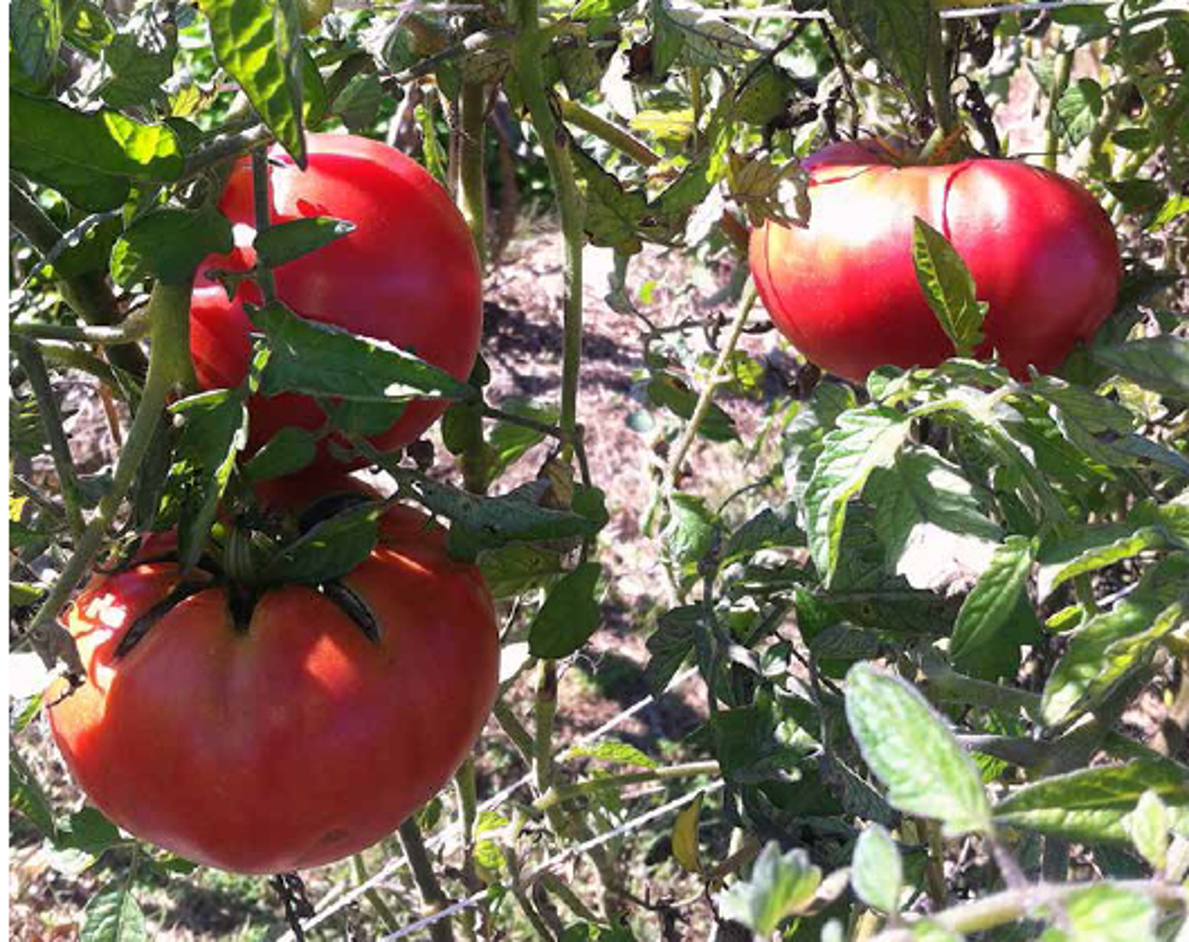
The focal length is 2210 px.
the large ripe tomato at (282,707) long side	4.3 in
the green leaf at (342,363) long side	2.0 in
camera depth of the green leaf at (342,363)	18.8 in
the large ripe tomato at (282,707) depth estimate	21.0 in
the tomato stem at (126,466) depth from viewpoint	19.5 in
